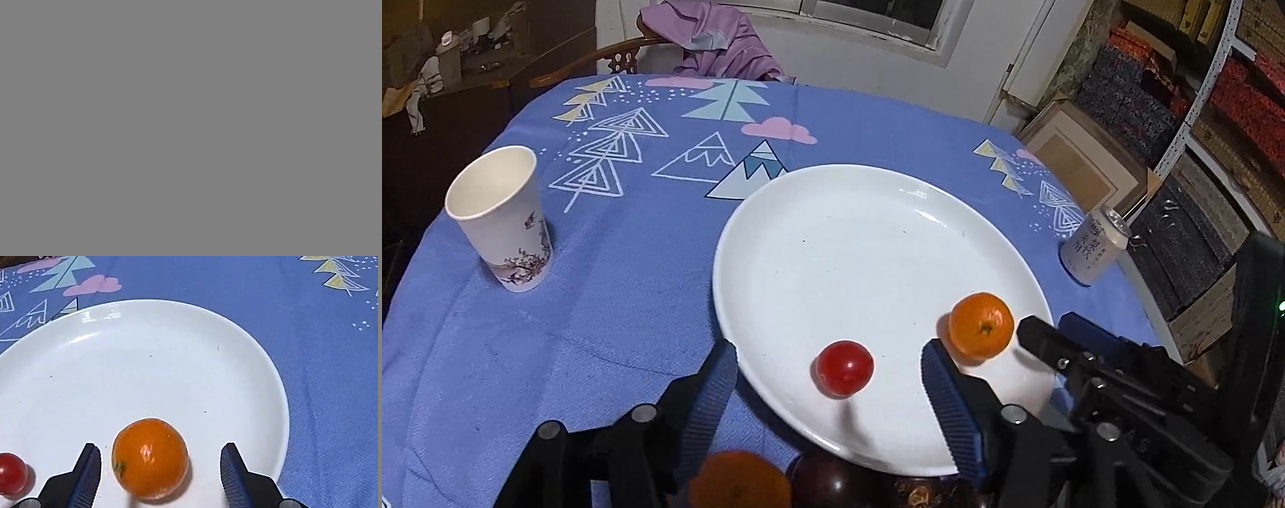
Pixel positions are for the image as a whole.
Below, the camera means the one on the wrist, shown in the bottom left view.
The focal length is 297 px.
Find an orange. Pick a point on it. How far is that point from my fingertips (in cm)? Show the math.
Where the fingertips would meet: at (164, 457), depth ≈ 12.9 cm
Orange: at (150, 459), depth ≈ 14.8 cm
Forward = object depth − fingertip depth = 14.8 − 12.9 = 1.9 cm
Right of the fingertips ≈ -0.7 cm
Down from the fingertips ≈ 0.6 cm
Total distance = √(forward² + right² + down²) = √(1.9² + (-0.7)² + 0.6²) = 2.1 cm
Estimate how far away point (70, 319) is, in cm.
28.4
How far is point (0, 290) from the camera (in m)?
0.469
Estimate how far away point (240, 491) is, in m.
0.090
